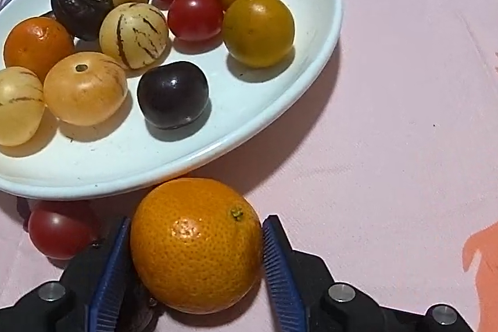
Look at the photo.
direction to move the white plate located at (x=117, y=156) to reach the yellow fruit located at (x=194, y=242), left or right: right
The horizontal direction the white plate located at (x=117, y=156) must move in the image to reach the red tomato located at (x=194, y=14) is right.
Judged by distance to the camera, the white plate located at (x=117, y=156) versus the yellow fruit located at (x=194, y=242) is farther.
